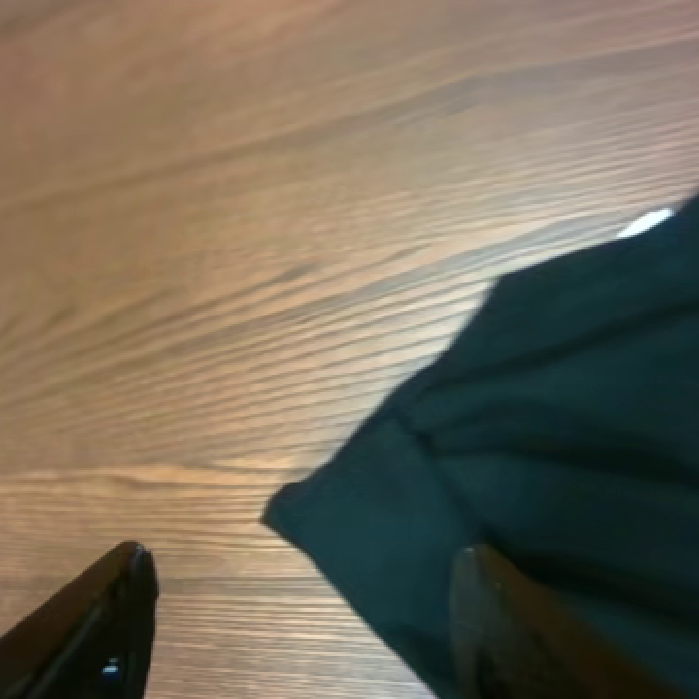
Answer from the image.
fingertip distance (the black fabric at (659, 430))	29.7 centimeters
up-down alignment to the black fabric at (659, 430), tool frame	10.4 centimeters down
